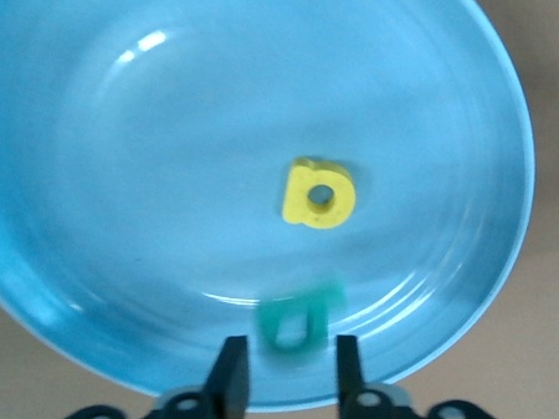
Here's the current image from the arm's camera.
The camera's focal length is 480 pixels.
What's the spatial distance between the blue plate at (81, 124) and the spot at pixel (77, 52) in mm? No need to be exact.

25 mm

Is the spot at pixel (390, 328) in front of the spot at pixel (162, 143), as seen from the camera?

no

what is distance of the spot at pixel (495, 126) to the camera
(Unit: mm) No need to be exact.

145 mm

